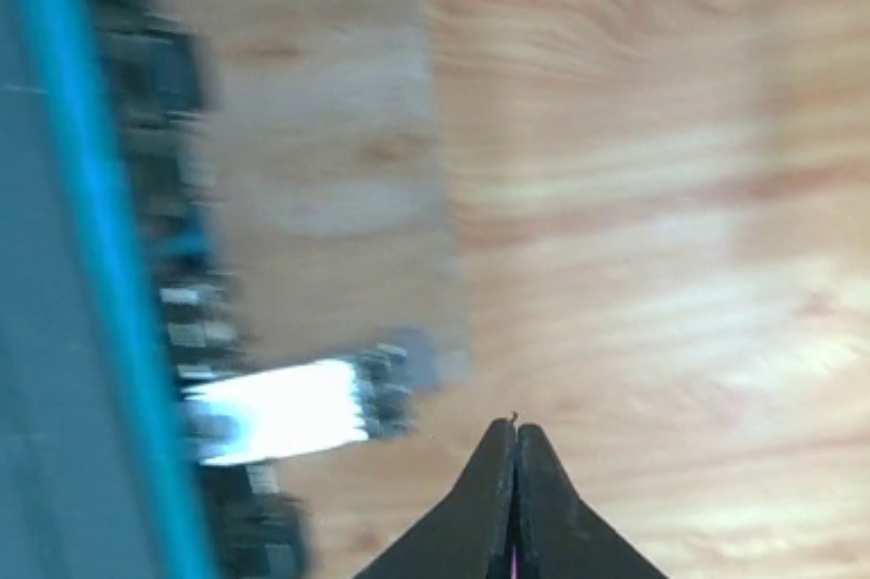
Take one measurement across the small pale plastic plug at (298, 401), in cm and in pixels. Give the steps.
Actual span ≈ 1.3 cm
Endpoints: (291, 365), (308, 452)
Span in pixels = √((308 - 291)² + (452 - 365)²) = 89 px
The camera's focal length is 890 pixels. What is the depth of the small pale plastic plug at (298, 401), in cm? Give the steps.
Distance = focal length × actual span / span in pixels = 890 × 1.3 / 89 = 13.0 cm
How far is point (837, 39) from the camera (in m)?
0.43
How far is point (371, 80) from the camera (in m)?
0.41
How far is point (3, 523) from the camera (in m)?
0.12
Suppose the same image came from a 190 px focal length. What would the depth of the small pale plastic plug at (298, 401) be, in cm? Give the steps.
Distance = focal length × actual span / span in pixels = 190 × 1.3 / 89 = 2.8 cm
